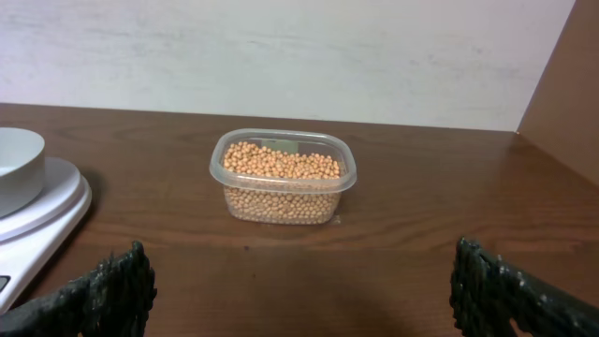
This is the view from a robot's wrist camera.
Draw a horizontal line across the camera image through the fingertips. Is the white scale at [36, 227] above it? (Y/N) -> Y
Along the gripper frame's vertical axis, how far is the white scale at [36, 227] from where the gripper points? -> down by 9.5cm
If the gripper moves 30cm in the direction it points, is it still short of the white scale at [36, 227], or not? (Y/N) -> N
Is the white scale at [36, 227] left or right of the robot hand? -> left
